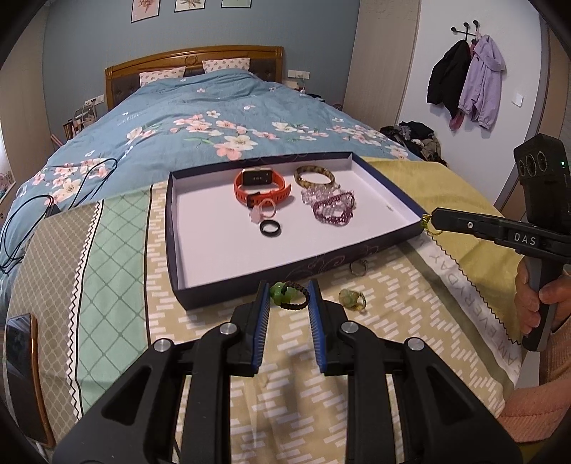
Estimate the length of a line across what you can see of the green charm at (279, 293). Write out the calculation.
True size ≈ 1.4 cm
Endpoints: (270, 288), (291, 300)
Size in pixels = √((291 - 270)² + (300 - 288)²) = 24 px
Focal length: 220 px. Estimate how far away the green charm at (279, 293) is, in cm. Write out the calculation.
Distance = focal length × true size / size in pixels = 220 × 1.4 / 24 = 12.8 cm
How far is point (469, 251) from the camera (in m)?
0.25
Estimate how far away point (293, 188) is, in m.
0.30
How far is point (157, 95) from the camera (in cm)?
121.4
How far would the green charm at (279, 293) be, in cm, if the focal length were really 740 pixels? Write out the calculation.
Distance = focal length × true size / size in pixels = 740 × 1.4 / 24 = 43.2 cm
